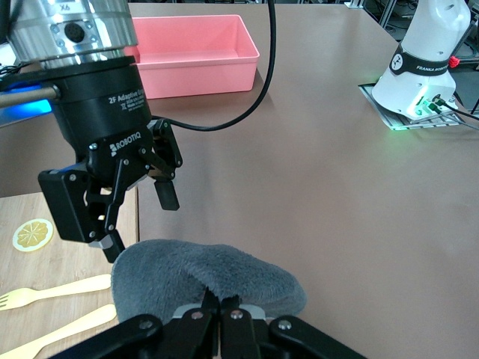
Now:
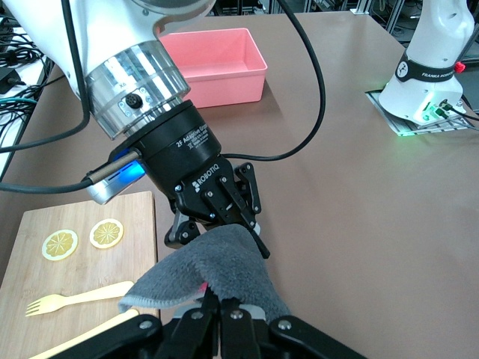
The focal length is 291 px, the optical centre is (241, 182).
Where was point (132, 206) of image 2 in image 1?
hidden
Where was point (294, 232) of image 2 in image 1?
[283, 226]
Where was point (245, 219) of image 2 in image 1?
moved
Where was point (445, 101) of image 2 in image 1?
[438, 96]
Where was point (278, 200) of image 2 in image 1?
[267, 192]
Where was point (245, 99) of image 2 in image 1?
[235, 88]
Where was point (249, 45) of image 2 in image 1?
[241, 33]
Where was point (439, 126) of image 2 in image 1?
[431, 121]
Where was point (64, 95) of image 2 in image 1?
hidden
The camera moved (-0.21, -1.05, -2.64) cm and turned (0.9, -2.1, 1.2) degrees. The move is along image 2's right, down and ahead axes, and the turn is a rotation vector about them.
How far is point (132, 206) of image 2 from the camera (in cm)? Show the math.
Match in image 1: hidden, so can't triangulate
Estimated depth ≈ 60.6 cm
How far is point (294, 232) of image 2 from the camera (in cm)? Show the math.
Match in image 1: (283, 226)
Lens distortion: small
With the camera's turn undone = (283, 226) rotated by (-0.9, 2.1, -1.2) degrees = (295, 230)
Parallax in y = 230 - 232 = -2 px, too small to triangulate
Estimated depth ≈ 57.6 cm
